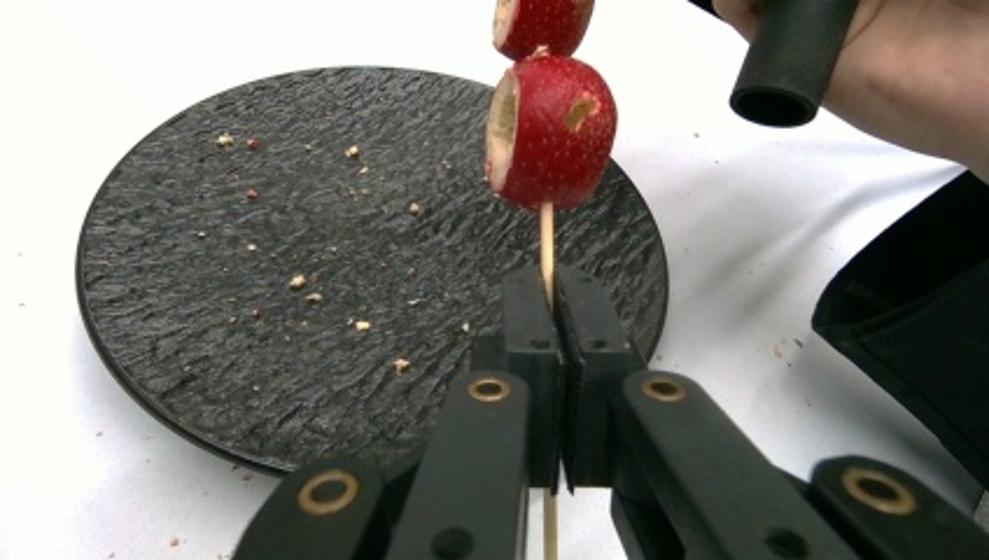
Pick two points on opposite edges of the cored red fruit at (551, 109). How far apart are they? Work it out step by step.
Physical span ≈ 2.6 cm
Opposite edges: (551, 57), (551, 201)
Span in the image = 201 − 57 = 144 px
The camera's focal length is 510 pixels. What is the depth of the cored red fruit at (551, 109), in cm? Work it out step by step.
Depth = focal length × physical span ÷ span in the image = 510 × 2.6 ÷ 144 = 9.2 cm
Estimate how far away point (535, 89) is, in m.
0.091
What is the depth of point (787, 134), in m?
0.335
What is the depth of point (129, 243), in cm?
16.4
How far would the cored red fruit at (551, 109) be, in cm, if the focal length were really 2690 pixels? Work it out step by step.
Depth = focal length × physical span ÷ span in the image = 2690 × 2.6 ÷ 144 = 48.6 cm
